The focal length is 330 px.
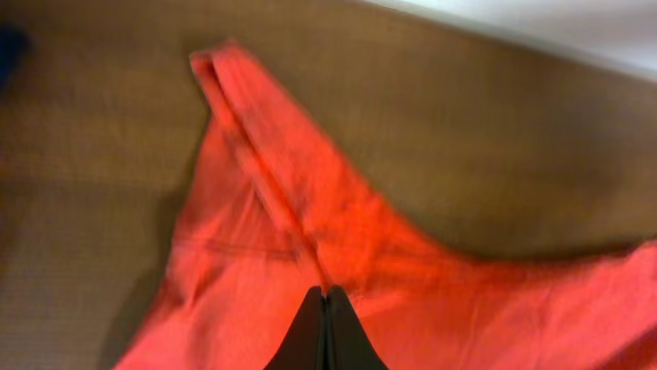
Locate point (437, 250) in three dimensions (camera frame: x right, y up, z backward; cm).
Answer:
(7.9, -4.7, -24.3)

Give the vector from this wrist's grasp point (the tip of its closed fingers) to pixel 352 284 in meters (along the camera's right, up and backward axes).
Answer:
(0.017, -0.032, -0.126)

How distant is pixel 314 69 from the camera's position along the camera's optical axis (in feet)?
0.737

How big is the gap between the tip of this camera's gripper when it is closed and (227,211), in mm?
122

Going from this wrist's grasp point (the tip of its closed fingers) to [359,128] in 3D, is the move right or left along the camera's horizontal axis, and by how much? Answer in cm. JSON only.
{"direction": "right", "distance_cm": 2.2}

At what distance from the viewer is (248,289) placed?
0.202 meters

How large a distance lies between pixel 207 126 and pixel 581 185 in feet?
1.011

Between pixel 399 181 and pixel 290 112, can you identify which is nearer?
pixel 290 112

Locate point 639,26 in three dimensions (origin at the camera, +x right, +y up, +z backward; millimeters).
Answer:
(240, 123, -256)

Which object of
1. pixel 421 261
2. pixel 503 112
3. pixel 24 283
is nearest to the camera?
pixel 24 283

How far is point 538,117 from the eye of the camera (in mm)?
277

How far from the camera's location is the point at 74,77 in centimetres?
18.6

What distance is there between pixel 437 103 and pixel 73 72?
9.25 inches

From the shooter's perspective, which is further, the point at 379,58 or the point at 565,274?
the point at 565,274

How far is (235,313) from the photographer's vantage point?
0.655 ft

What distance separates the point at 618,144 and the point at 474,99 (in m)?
0.160

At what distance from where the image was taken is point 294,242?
0.211m

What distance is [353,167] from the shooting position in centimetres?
22.9

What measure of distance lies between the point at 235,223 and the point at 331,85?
11.1 centimetres

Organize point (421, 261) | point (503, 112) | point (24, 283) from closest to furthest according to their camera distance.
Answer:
point (24, 283) → point (421, 261) → point (503, 112)

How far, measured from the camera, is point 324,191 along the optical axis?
0.217 meters

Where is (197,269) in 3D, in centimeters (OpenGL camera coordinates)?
(-7.6, -4.9, -19.3)

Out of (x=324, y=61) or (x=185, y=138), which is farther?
(x=324, y=61)

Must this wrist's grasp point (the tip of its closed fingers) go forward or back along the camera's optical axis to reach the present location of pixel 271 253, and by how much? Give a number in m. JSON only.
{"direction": "forward", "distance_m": 0.112}

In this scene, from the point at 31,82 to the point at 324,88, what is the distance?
16.6 centimetres

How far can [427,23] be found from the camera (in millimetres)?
251

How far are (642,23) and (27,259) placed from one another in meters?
0.437
